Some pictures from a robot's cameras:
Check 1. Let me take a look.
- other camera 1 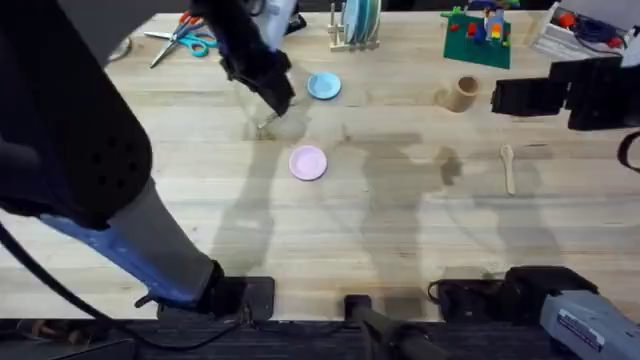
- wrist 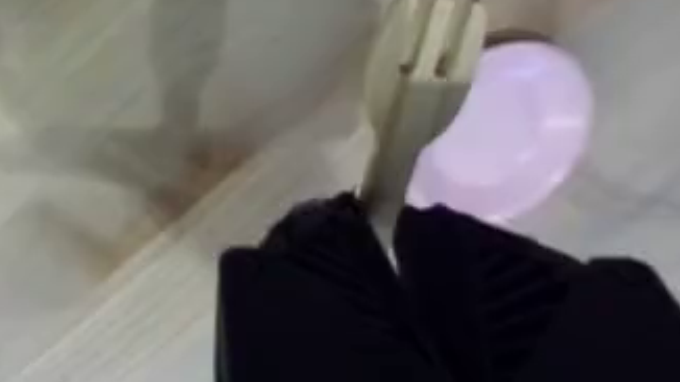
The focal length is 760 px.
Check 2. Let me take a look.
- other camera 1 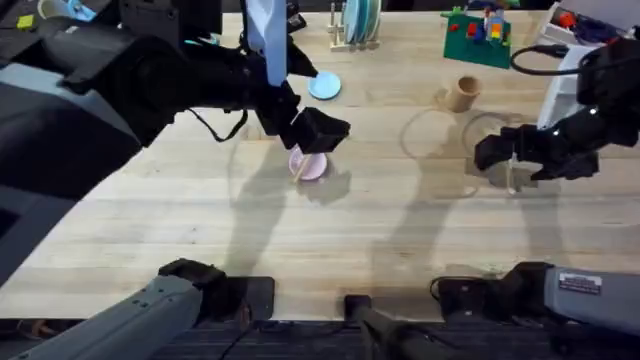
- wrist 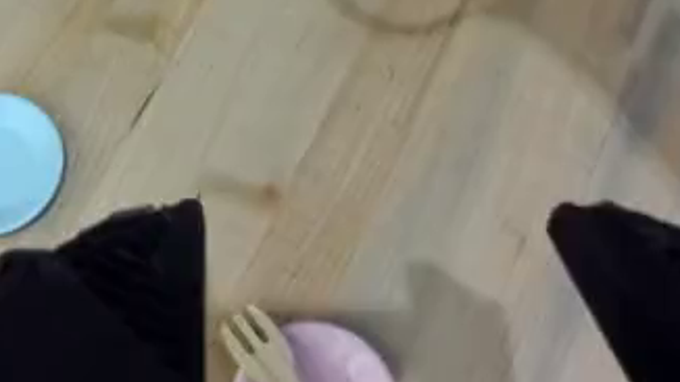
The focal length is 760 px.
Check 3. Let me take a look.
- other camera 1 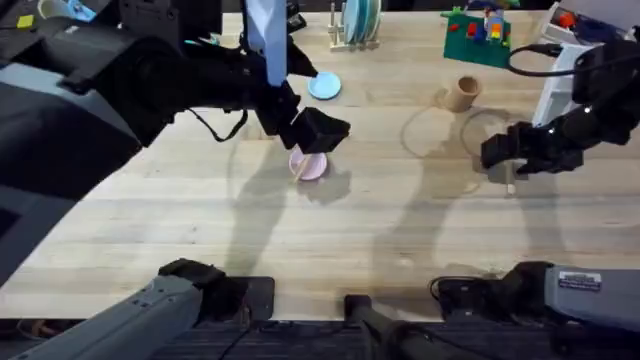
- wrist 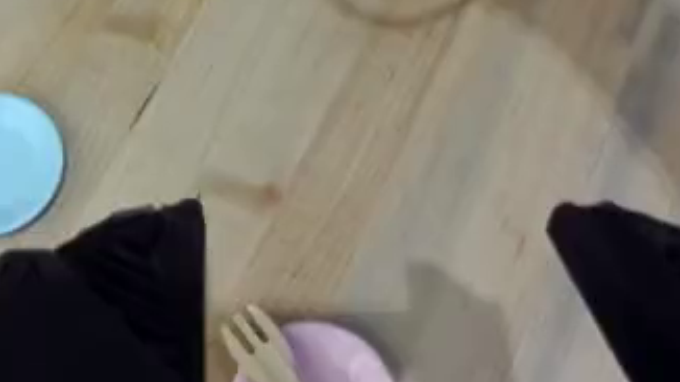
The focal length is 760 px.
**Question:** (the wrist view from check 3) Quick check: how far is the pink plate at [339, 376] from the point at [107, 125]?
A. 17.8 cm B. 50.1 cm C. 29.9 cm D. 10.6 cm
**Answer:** A. 17.8 cm

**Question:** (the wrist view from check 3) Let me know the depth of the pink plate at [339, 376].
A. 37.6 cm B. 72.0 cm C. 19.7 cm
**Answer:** A. 37.6 cm

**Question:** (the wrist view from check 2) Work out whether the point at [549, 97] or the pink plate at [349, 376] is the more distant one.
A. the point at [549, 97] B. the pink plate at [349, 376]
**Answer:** A. the point at [549, 97]

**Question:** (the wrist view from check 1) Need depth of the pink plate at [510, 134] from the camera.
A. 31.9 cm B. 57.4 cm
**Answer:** A. 31.9 cm

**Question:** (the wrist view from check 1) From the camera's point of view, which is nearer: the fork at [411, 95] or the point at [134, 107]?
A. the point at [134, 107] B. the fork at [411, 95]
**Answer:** B. the fork at [411, 95]

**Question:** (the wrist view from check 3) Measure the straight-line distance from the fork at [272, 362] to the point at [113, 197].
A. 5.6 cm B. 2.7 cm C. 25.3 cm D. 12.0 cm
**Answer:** D. 12.0 cm

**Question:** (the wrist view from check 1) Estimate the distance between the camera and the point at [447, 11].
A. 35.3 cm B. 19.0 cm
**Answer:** B. 19.0 cm

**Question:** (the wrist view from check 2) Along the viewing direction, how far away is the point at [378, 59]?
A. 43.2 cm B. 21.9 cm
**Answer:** A. 43.2 cm

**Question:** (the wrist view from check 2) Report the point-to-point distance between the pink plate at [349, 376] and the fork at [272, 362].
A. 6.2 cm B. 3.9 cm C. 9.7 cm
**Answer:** B. 3.9 cm

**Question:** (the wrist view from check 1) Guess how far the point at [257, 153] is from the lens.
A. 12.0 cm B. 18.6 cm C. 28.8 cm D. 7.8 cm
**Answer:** C. 28.8 cm

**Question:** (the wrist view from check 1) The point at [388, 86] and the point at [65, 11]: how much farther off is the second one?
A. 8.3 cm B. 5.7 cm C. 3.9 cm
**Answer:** C. 3.9 cm

